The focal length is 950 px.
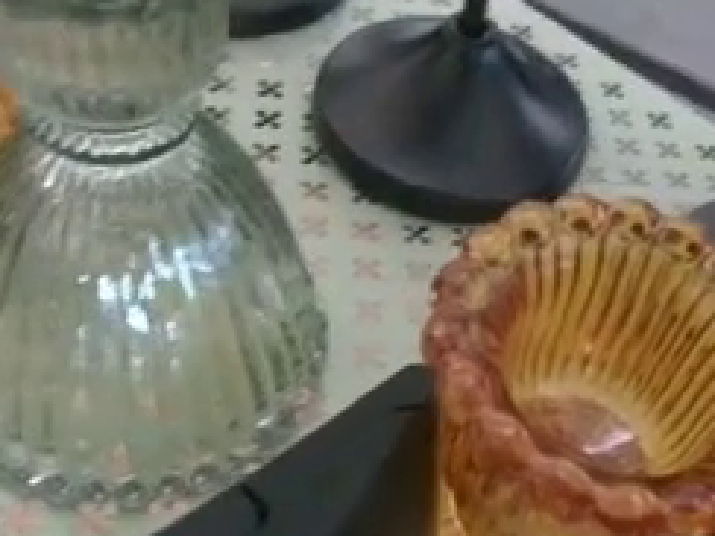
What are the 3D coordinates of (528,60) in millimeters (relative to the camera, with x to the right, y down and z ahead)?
(43, -52, 234)

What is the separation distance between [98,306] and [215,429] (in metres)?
0.030

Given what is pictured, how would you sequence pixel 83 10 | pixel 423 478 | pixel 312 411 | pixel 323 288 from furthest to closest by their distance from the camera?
pixel 323 288 → pixel 312 411 → pixel 83 10 → pixel 423 478

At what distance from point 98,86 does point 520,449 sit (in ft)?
0.241

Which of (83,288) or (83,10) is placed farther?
(83,288)

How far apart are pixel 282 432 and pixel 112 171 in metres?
0.059

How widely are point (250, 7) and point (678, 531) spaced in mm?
198

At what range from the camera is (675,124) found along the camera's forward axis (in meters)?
0.252

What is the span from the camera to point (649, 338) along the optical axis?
0.109 meters

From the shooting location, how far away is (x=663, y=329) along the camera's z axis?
10.8 cm

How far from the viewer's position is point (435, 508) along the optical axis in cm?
10.2

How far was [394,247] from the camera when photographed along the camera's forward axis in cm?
21.5

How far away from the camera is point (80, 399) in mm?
164

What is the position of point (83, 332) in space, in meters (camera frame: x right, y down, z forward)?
(-0.041, 0.010, 0.158)

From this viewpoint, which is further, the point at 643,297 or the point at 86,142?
the point at 86,142

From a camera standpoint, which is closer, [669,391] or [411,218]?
[669,391]

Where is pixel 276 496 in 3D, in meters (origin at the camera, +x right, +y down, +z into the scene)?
(-0.006, 0.018, 0.077)

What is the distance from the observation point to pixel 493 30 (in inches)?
8.74

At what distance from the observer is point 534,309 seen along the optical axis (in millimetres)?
109

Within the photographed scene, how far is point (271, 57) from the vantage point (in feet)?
0.830

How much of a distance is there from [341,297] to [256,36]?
87mm

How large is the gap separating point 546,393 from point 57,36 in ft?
0.238

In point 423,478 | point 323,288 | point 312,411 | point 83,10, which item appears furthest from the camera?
point 323,288
